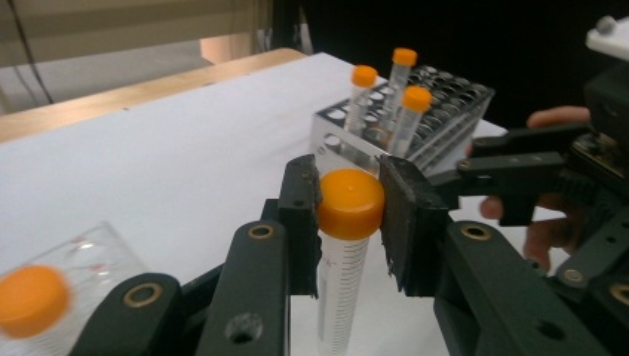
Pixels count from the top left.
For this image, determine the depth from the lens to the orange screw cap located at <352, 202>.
Around 0.098 metres.
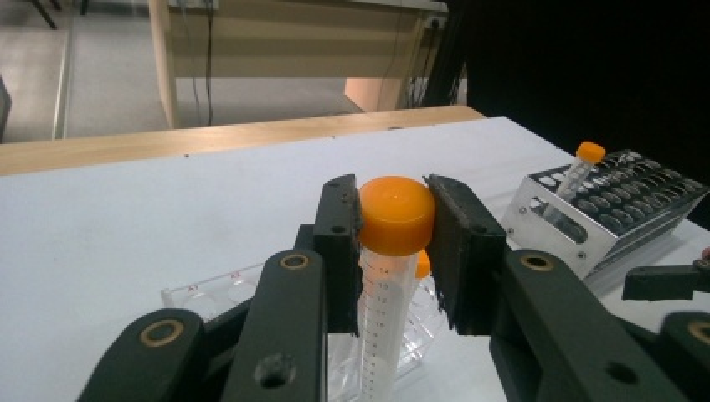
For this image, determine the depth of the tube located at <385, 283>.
Around 0.105 metres.
